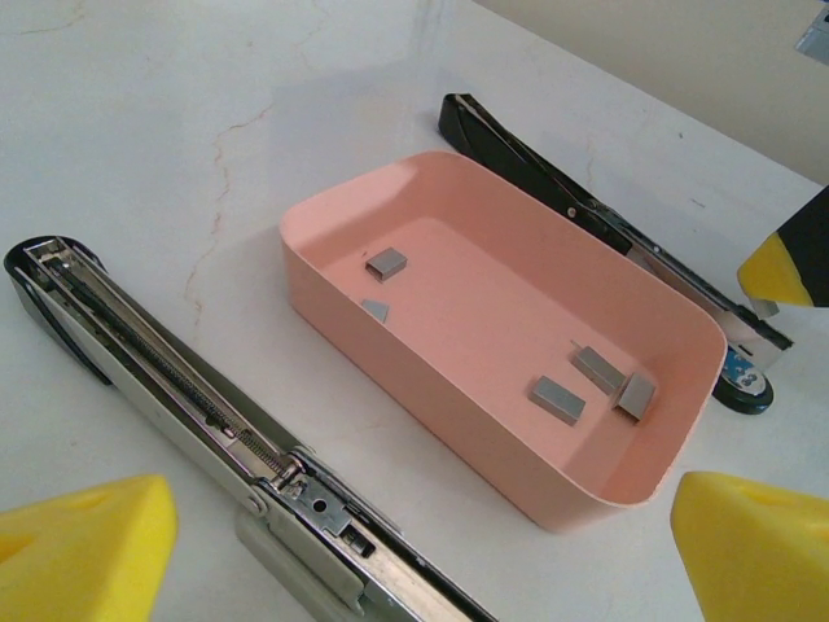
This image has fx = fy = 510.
- Aim at the stapler near <327, 543> image vertical direction: Down
- the stapler near <327, 543> distance from viewpoint: 148 mm
- the stapler near <327, 543> horizontal side vs hand: Left
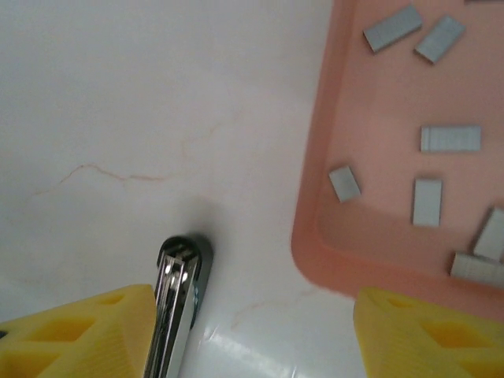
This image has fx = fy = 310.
- the shallow pink tray near <354, 244> distance from viewpoint: 174 mm
- the shallow pink tray near <354, 244> horizontal side vs hand: Right
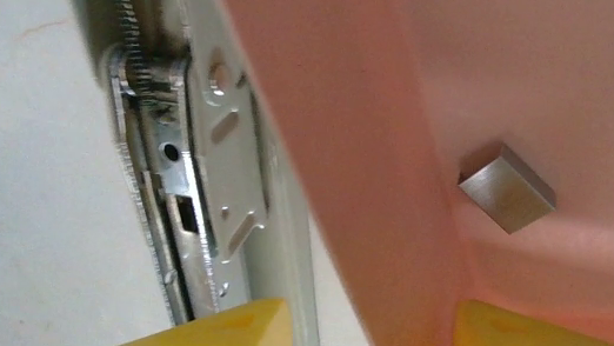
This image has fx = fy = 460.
- the shallow pink tray near <427, 17> distance from viewpoint: 90 mm
- the shallow pink tray near <427, 17> horizontal side vs hand: Right
